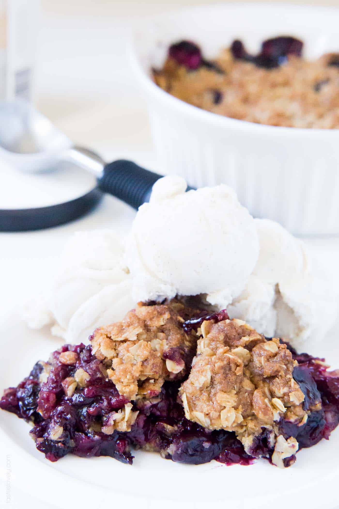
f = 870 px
Prompt: How wide should I open the fingers to get around the scoop of vanilla ice cream at (191, 242)? (in meters) Number only.
Response: 0.053

Prompt: Give your best guess for how wide the golden brown crumble chunk at (243, 384) is. (in meters) Number only.
Response: 0.042

Prompt: how long is the thing, the whole blueberry on top at (281, 47)
(in meters) Number only.
Response: 0.025

